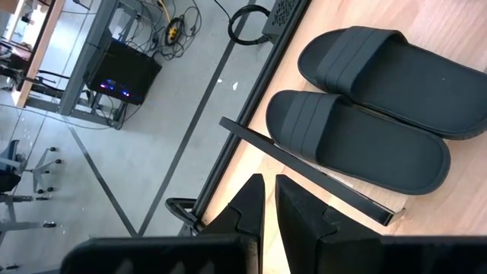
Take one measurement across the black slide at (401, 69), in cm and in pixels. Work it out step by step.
Physical span: about 8.7 cm
Opposite edges: (385, 112), (412, 44)
Span in the image = sqrt((412 - 385)^2 + (112 - 44)^2) = 73 px
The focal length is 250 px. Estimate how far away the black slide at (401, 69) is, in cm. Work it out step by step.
Distance = focal length * physical span / span in the image = 250 * 8.7 / 73 = 29.8 cm
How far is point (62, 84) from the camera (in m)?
2.315
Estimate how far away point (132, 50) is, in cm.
212.2
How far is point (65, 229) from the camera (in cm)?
289.6
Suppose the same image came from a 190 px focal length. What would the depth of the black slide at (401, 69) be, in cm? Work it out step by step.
Distance = focal length * physical span / span in the image = 190 * 8.7 / 73 = 22.6 cm
